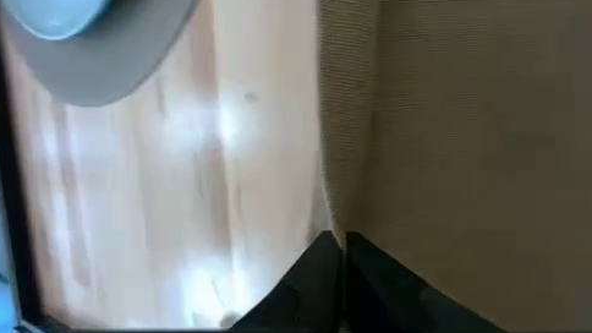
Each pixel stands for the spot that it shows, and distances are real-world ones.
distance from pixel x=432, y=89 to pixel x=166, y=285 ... 0.243 metres.
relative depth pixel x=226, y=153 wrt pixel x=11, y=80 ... -0.189 metres.
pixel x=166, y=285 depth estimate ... 0.299 metres.
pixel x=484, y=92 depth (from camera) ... 0.147 metres.
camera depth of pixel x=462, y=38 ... 0.149 metres.
